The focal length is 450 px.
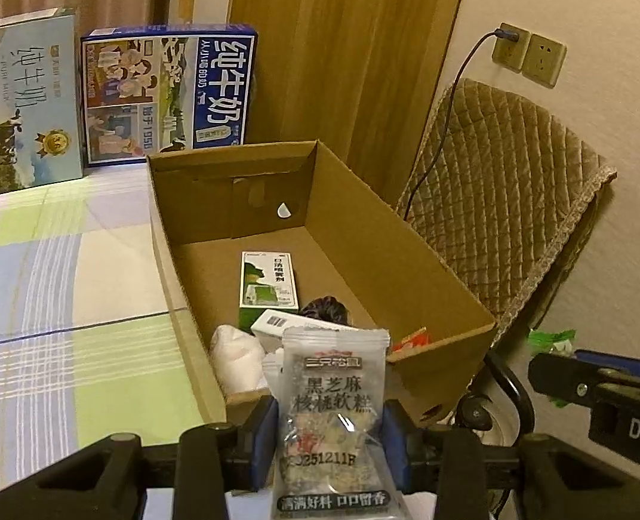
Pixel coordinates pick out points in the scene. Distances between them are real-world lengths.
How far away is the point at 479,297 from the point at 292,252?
441 mm

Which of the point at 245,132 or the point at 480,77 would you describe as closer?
the point at 245,132

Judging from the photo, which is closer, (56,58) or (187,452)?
(187,452)

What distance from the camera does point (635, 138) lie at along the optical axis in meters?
0.579

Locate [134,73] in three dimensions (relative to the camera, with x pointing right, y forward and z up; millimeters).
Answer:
(-292, 617, 299)

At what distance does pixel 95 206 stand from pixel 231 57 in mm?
314

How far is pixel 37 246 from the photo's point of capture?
50.7 centimetres

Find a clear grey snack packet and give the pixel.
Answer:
[331, 422]

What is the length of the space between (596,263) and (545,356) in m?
0.640

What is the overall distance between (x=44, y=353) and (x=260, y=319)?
9.07 inches

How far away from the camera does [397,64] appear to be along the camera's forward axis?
2.996 feet

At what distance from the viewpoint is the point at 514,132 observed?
75.3 centimetres

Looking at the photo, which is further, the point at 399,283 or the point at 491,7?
the point at 491,7

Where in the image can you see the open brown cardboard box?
(439, 279)

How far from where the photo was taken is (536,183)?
2.339 feet

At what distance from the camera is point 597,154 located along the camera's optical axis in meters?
0.614

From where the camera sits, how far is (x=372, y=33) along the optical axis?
838 mm

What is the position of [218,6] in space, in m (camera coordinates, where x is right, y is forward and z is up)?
(-0.200, 0.758, 0.500)

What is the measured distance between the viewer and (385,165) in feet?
3.551
